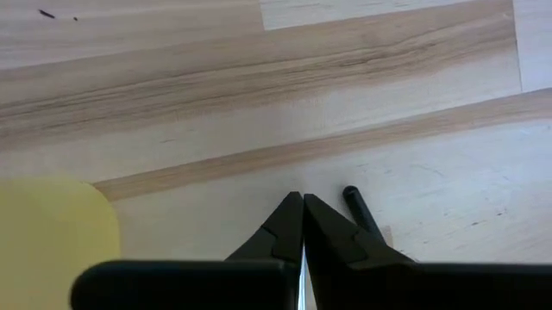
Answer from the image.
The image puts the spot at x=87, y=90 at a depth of 99 mm.
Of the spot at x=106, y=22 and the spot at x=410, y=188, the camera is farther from the spot at x=410, y=188.
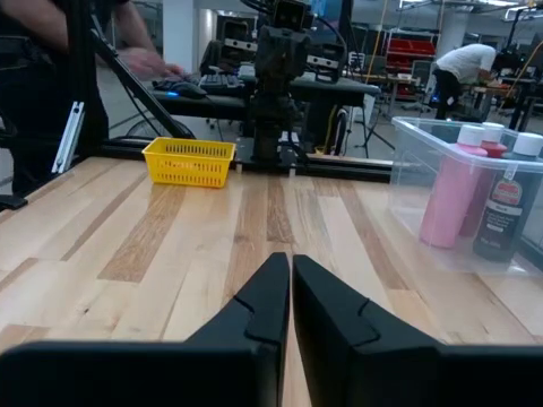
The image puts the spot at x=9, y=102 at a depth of 728 mm.
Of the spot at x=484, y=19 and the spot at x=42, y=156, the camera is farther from the spot at x=484, y=19.
